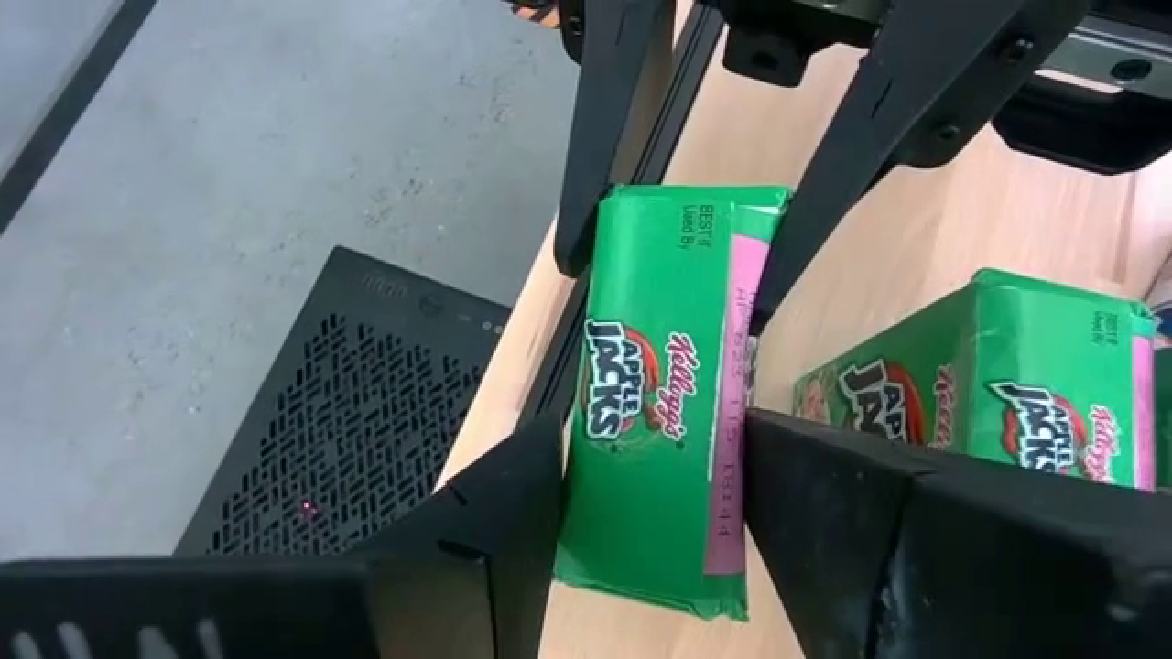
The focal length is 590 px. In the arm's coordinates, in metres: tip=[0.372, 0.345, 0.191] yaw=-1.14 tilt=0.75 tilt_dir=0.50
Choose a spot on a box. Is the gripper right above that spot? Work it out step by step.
Box: pixel (661, 396)
Going straight down, the gripper lands at: (645, 438)
Offset right in the image ≈ 0.003 m
Offset up in the image ≈ 0.003 m
Image right, in the arm's axes = (cos(yaw), sin(yaw)) = (cos(-1.14), sin(-1.14)) = (0.418, -0.909)
Image up, in the arm's axes = (-sin(yaw), cos(yaw)) = (0.909, 0.418)
Move = offset right × image right + offset up × image up = 0.003 × (0.418, -0.909) + 0.003 × (0.909, 0.418) = (0.004, -0.001) m
Goal = tip + move = (0.372, 0.345) + (0.004, -0.001) = (0.376, 0.344) m
Length of the move = √(0.004² + (-0.001)²) = 0.004 m
Lined up (within 0.02 m)? 0.004 < 0.02, so yes
